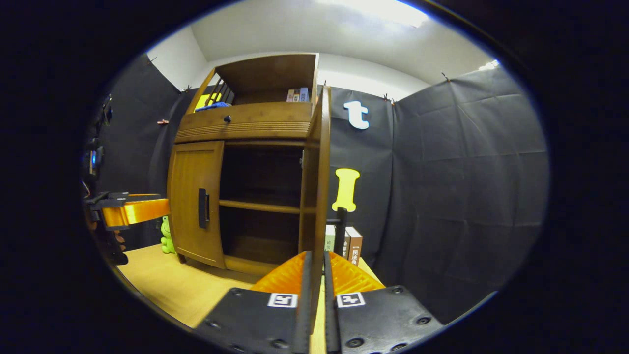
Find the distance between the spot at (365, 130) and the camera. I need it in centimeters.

about 103.7 cm

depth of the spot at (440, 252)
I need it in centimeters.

about 55.6 cm

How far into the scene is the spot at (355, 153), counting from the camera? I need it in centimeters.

about 102.1 cm

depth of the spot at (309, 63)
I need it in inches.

about 23.8 in

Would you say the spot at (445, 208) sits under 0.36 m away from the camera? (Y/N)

N

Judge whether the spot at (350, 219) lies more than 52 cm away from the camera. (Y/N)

Y

